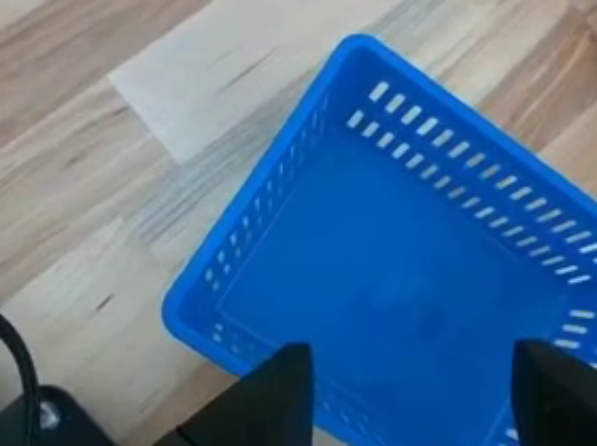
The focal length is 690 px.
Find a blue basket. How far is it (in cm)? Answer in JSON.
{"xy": [406, 249], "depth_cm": 27.9}
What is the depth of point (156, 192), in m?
0.26
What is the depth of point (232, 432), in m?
0.07
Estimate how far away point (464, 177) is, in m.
0.26
